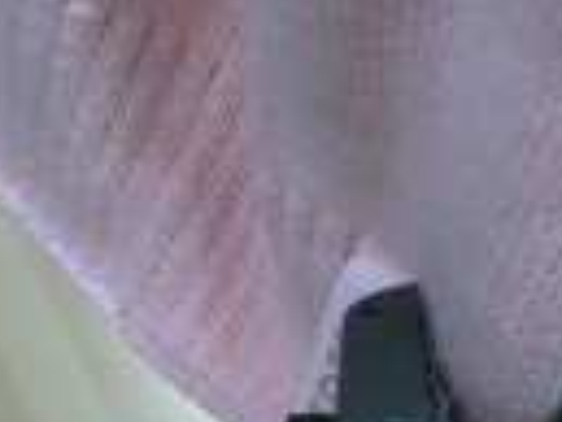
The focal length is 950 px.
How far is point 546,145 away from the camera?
0.244 ft

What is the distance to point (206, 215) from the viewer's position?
149mm

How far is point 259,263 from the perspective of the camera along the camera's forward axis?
0.150 m

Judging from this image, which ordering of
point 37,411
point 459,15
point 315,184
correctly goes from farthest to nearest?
1. point 37,411
2. point 315,184
3. point 459,15

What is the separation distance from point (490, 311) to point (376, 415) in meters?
0.015

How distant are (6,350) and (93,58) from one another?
0.745 feet

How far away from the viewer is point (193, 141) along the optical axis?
0.142 meters

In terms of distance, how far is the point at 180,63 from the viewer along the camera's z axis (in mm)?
136

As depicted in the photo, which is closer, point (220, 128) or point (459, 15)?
point (459, 15)

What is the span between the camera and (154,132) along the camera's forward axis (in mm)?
143

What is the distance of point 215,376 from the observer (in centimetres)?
16.3

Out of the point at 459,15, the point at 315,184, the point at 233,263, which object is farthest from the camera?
the point at 233,263

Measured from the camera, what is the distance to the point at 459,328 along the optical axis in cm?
8.9

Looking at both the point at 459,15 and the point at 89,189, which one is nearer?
the point at 459,15

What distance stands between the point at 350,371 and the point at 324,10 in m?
0.035

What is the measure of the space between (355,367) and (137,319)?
82mm

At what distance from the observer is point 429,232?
0.097 metres

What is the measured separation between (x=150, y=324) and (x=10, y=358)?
191 mm

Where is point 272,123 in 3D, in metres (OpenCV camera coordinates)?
(-0.001, -0.011, 0.122)

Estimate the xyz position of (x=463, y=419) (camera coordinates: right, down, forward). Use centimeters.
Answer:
(1.8, 2.0, 9.0)

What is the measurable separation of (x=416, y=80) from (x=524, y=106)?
20 mm

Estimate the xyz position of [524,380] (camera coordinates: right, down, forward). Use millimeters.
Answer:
(23, 16, 84)

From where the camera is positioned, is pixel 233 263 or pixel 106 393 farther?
pixel 106 393
